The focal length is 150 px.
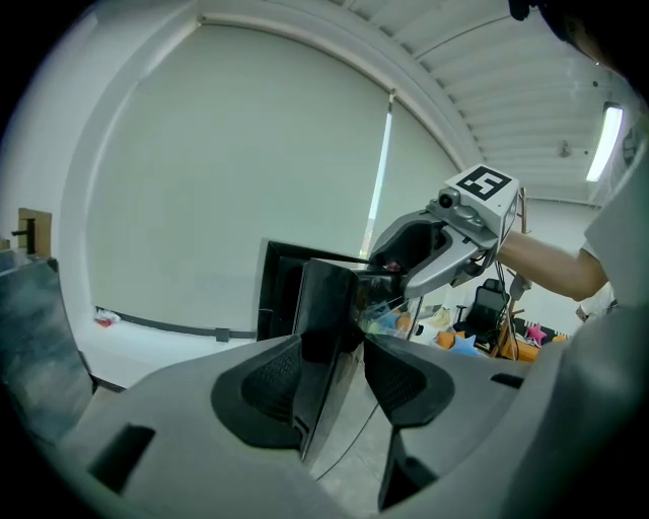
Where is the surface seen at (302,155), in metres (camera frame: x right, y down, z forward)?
(-0.147, -0.568, 0.744)

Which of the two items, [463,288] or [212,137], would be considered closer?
[212,137]

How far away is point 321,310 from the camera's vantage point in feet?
0.315

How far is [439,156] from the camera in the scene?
1.318m

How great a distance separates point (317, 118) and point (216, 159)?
619 millimetres

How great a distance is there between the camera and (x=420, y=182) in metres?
1.211

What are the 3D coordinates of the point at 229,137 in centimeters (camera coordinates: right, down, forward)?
(-49.2, -60.0, 55.9)

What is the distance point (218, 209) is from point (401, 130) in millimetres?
1491

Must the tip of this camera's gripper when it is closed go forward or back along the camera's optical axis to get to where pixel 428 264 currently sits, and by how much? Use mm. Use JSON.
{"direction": "forward", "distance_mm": 38}

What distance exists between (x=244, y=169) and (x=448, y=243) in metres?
0.845

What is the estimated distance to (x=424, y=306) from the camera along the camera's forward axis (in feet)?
5.472

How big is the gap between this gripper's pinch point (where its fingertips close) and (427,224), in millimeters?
179

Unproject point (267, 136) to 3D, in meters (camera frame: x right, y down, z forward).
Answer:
(-0.323, -0.636, 0.638)

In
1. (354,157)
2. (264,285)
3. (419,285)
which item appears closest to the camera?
(419,285)

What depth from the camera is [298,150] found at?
2.387 ft

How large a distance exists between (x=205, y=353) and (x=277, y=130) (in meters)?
1.278

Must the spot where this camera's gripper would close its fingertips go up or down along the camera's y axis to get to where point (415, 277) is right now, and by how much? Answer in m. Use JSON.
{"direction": "up", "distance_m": 0.034}

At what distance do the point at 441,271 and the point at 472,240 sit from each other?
2.36 inches

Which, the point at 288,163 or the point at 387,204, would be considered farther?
the point at 387,204

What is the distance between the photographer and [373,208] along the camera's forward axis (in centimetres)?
102.2

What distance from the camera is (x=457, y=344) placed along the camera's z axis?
4.122ft

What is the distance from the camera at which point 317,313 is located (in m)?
0.097

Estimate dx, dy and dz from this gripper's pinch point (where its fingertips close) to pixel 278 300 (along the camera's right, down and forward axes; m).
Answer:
(-0.091, 0.015, 0.127)

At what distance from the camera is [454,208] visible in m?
0.158

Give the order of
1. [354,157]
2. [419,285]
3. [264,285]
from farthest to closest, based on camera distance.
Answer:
[354,157] > [264,285] > [419,285]

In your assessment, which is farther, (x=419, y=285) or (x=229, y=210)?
(x=229, y=210)

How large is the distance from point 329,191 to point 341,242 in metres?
0.324
